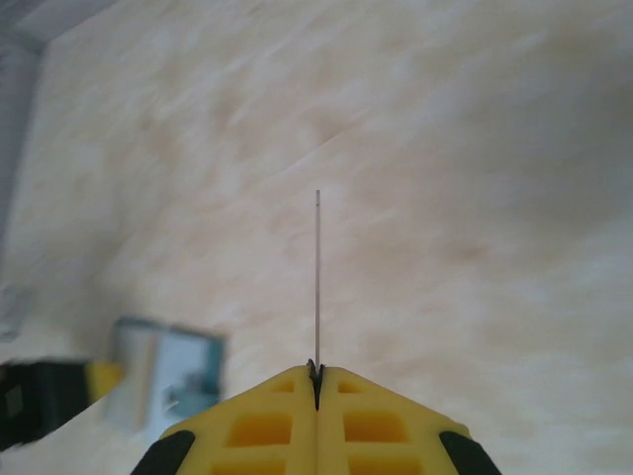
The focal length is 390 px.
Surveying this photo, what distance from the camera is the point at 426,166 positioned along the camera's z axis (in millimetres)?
252

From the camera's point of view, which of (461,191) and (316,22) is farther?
(316,22)

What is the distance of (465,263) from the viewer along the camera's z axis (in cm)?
22.8

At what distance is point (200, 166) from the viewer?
1.248ft

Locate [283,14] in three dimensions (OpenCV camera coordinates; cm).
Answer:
(-3.0, -20.7, 35.2)

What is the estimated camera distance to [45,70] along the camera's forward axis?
0.66 metres

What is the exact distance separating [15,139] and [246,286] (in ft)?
2.14

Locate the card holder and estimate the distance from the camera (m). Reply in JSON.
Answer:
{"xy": [168, 381], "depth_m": 0.342}

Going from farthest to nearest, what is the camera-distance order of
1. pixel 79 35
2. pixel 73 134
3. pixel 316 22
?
pixel 79 35 > pixel 73 134 > pixel 316 22

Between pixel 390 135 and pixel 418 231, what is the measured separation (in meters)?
0.07

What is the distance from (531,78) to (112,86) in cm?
50.2

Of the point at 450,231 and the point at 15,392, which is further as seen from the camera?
the point at 15,392

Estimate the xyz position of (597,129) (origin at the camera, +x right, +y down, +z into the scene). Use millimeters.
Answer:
(148, -59, 203)

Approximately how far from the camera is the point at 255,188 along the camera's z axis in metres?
0.33

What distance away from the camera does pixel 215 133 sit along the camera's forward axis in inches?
14.83

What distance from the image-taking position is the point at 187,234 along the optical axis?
37.3 cm

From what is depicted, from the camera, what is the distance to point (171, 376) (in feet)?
1.12

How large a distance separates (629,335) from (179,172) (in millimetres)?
378
